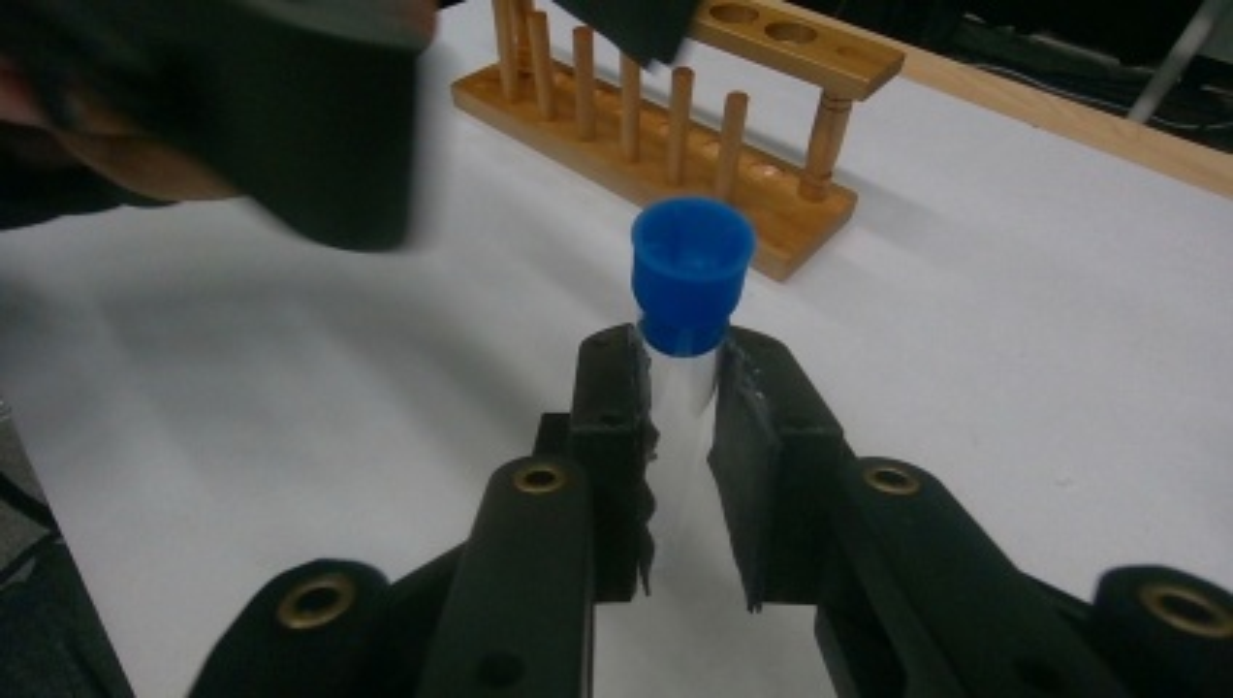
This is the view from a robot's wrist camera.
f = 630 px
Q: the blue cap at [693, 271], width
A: ~1.2 centimetres
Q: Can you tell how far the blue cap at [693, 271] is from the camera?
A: ~7.1 centimetres
